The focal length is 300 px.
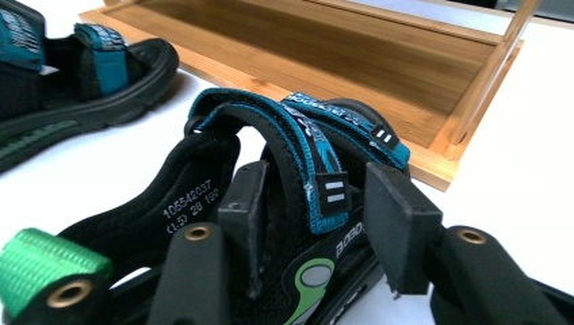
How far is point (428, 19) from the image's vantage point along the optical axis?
330 millimetres

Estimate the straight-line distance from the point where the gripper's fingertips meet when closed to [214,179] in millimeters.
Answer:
38

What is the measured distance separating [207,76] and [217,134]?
0.173m

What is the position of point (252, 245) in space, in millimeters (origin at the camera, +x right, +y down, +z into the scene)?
(-8, 19, 68)

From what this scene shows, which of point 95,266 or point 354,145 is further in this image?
point 354,145

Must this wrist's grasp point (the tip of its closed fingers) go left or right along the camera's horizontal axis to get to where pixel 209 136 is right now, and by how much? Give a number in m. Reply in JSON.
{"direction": "left", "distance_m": 0.038}

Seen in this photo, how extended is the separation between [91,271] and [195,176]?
0.048 m

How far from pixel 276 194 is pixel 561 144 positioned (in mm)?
218

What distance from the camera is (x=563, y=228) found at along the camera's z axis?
0.517ft

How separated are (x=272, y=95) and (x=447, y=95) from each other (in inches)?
5.54

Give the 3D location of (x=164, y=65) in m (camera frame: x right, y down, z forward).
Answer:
(-0.098, -0.077, 0.234)

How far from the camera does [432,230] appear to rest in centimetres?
6.6

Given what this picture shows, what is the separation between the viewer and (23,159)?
0.206m

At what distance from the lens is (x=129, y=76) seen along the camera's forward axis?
8.73 inches

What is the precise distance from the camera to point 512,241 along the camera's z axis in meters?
0.154

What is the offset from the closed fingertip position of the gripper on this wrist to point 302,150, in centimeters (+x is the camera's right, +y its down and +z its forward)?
(-0.4, -1.0, -2.8)

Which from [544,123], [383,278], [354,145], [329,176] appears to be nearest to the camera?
[329,176]

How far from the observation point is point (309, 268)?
8.9 cm

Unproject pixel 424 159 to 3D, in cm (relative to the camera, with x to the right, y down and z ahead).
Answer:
(8.7, -0.2, 18.4)

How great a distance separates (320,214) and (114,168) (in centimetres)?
17.6

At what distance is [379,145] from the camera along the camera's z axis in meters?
0.110

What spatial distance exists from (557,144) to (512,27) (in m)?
0.110

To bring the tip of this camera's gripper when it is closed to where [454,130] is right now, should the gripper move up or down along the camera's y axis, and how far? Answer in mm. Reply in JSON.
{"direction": "up", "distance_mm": 27}

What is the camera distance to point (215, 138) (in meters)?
0.112

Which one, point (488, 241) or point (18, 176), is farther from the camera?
point (18, 176)

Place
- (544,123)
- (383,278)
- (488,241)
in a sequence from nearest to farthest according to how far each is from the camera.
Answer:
(488,241)
(383,278)
(544,123)

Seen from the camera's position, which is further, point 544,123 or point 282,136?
point 544,123
